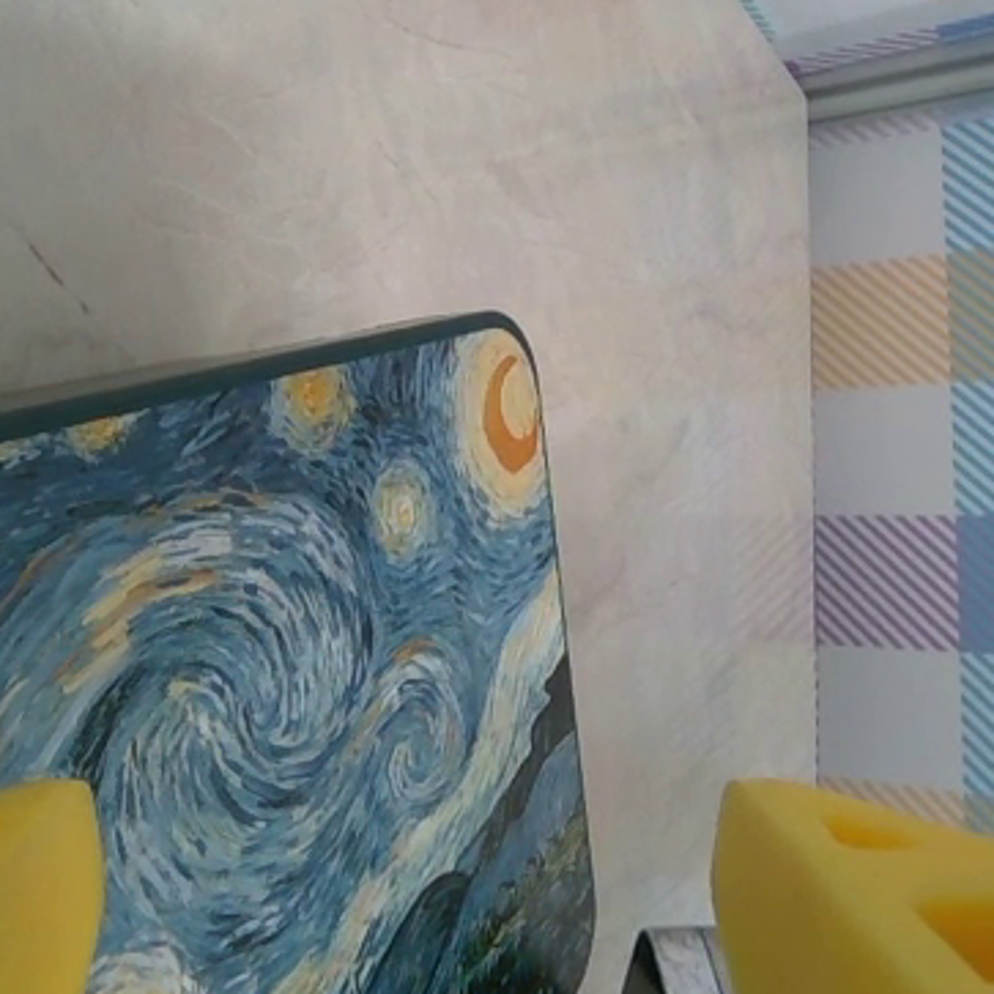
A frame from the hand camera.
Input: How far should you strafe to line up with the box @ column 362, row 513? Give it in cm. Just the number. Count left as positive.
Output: +0.5
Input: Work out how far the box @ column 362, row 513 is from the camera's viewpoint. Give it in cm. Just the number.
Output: 14.7
